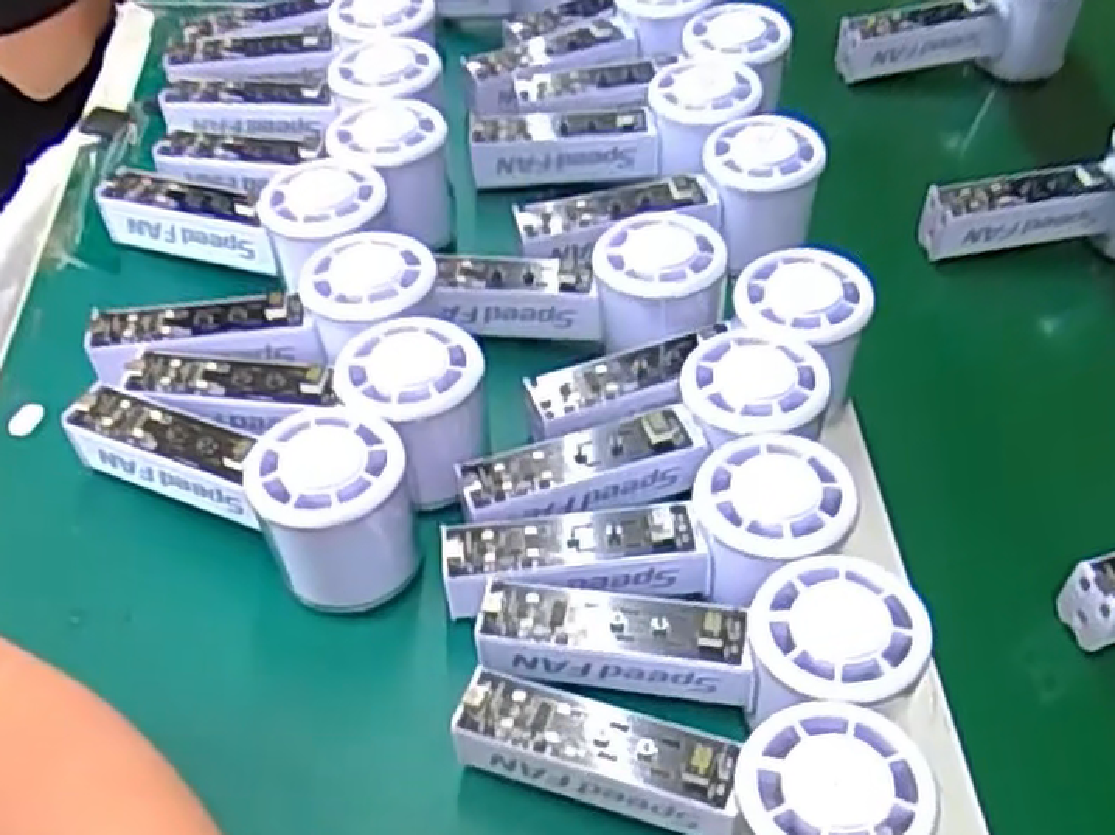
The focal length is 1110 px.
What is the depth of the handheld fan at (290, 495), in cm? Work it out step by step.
Endpoints: (93, 387), (407, 589)
Real span ≈ 14.6 cm
Span in the image = √((407 - 93)² + (589 - 387)²) = 373 px
Depth = focal length · real span / span in the image = 1110 · 14.6 / 373 = 43.4 cm
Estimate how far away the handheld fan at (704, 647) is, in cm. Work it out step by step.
Endpoints: (479, 661), (931, 621)
Real span ≈ 15.9 cm
Span in the image = √((931 - 479)² + (661 - 621)²) = 454 px
Depth = focal length · real span / span in the image = 1110 · 15.9 / 454 = 38.9 cm
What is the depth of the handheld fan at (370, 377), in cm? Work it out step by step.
Endpoints: (131, 360), (458, 494)
Real span ≈ 14.6 cm
Span in the image = √((458 - 131)² + (494 - 360)²) = 353 px
Depth = focal length · real span / span in the image = 1110 · 14.6 / 353 = 45.9 cm
